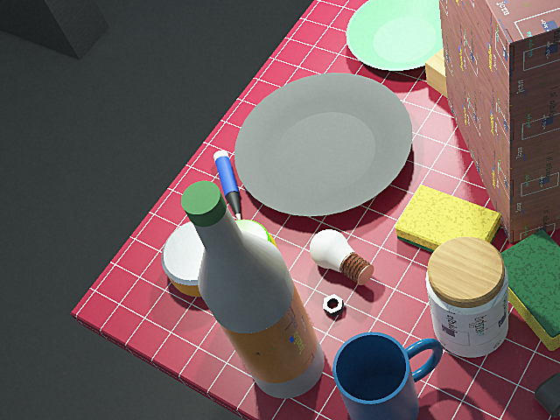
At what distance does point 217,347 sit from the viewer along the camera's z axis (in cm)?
89.1

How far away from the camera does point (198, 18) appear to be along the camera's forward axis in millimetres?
2132

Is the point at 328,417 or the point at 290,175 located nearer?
the point at 328,417

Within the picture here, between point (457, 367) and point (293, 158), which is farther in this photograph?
point (293, 158)

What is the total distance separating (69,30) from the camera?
207.5 cm

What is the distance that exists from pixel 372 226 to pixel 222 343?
0.680 feet

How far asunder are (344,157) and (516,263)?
0.824 feet

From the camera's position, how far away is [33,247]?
1838 millimetres

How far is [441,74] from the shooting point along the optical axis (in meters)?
0.982

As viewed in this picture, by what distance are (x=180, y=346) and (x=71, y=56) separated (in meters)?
1.425

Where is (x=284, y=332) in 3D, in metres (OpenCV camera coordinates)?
(0.004, 0.107, 0.740)

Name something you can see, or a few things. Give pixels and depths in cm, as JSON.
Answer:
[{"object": "sponge", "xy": [536, 284], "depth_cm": 81.0}, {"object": "plate", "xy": [323, 144], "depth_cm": 100.5}, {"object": "nut", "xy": [336, 310], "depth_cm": 87.3}]

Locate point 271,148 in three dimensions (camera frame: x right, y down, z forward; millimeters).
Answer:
(-10, -74, 1017)

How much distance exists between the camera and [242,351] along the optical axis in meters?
0.762

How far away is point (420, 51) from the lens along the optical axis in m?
1.054

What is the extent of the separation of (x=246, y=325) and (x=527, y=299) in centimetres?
28.0

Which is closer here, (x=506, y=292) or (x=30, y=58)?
(x=506, y=292)

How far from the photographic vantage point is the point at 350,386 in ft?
2.649
